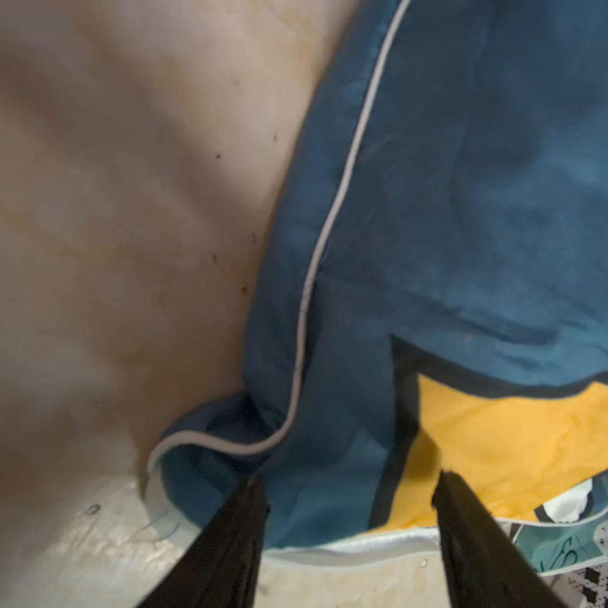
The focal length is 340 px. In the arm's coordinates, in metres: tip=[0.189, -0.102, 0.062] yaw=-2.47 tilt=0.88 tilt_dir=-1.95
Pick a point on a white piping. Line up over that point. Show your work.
White piping: at (187, 438)
Spot straight below the gripper: (320, 477)
Error right in the image ≈ -0.025 m
Error up in the image ≈ 0.009 m
Image right, in the arm's axes = (cos(yaw), sin(yaw)) = (cos(-2.47), sin(-2.47)) = (-0.783, -0.622)
Image up, in the arm's axes = (-sin(yaw), cos(yaw)) = (0.622, -0.783)
Move = error right * image right + error up * image up = -0.025 * (-0.783, -0.622) + 0.009 * (0.622, -0.783) = (0.025, 0.009) m
Goal = tip + move = (0.189, -0.102) + (0.025, 0.009) = (0.214, -0.093) m
Length of the move = sqrt(0.025^2 + 0.009^2) = 0.027 m
Lined up before moving (within 0.02 m)? 0.027 >= 0.02, so no
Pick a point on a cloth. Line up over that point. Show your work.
Cloth: at (589, 155)
Spot straight below the gripper: (320, 477)
Error right in the image ≈ 0.039 m
Error up in the image ≈ 0.085 m
Image right, in the arm's axes = (cos(yaw), sin(yaw)) = (cos(-2.47), sin(-2.47)) = (-0.783, -0.622)
Image up, in the arm's axes = (-sin(yaw), cos(yaw)) = (0.622, -0.783)
Move = error right * image right + error up * image up = 0.039 * (-0.783, -0.622) + 0.085 * (0.622, -0.783) = (0.022, -0.091) m
Goal = tip + move = (0.189, -0.102) + (0.022, -0.091) = (0.211, -0.193) m
Length of the move = sqrt(0.022^2 + (-0.091)^2) = 0.094 m
Lined up before moving (within 0.02 m)? 0.094 >= 0.02, so no
